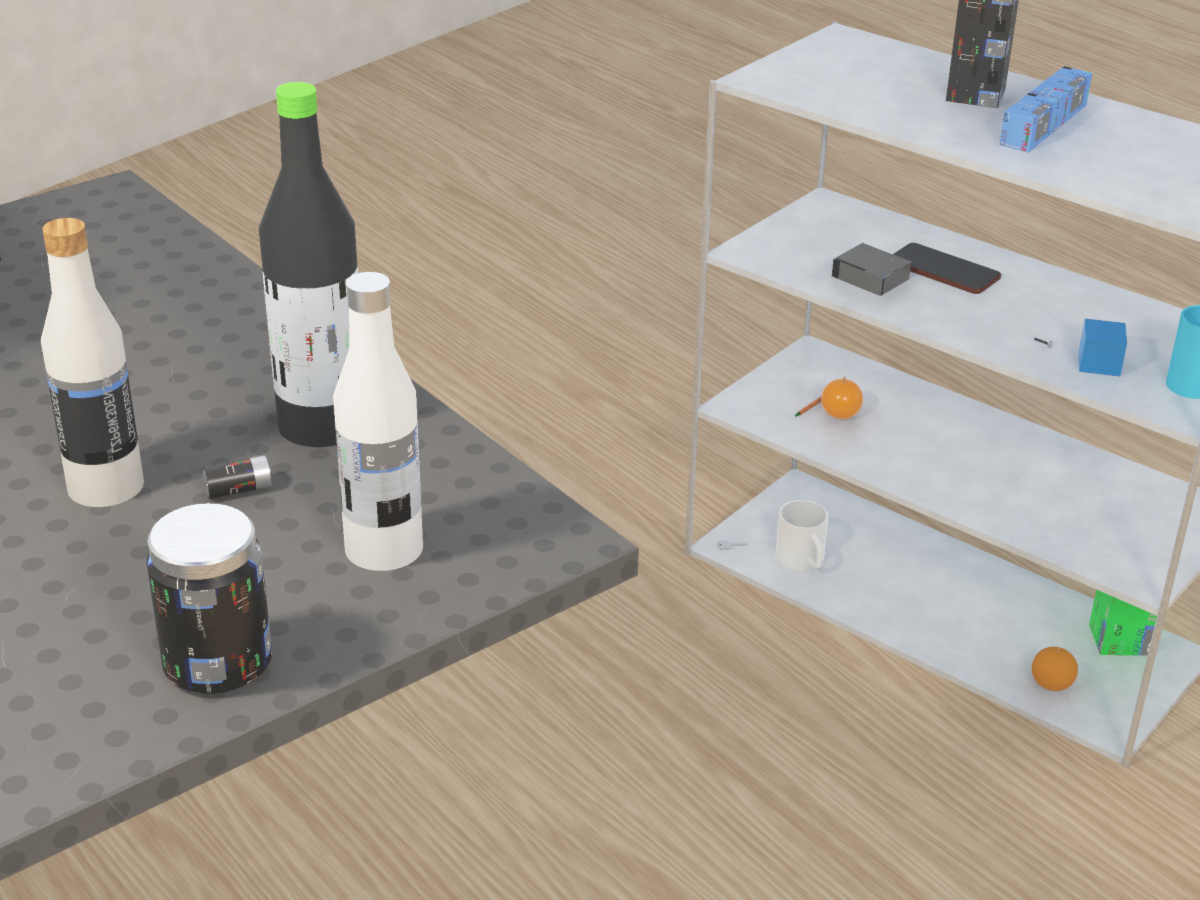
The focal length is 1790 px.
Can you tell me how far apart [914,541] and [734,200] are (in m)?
1.31

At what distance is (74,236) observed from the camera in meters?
1.31

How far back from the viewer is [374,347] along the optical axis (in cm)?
126.7

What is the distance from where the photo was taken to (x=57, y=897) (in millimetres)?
2264

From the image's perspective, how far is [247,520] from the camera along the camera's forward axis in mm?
1213

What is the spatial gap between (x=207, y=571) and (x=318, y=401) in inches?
12.58

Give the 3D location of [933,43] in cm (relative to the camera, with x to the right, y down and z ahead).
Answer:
(90.1, -109.9, 483.8)

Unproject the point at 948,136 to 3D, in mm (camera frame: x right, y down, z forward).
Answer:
(449, -404, 2308)

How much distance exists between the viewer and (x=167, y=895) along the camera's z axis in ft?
7.45

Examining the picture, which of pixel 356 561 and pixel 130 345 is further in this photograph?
pixel 130 345

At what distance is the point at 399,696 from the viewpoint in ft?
8.51

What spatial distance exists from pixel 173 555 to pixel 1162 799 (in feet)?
5.56

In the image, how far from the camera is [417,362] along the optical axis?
3.38m

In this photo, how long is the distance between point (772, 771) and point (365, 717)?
0.58 metres

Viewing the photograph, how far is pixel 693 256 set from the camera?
3.77 m

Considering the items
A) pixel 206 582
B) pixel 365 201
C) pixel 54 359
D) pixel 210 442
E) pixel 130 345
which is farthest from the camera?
pixel 365 201

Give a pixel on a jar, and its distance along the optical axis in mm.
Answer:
(209, 598), 1186 mm

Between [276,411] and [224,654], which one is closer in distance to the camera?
[224,654]
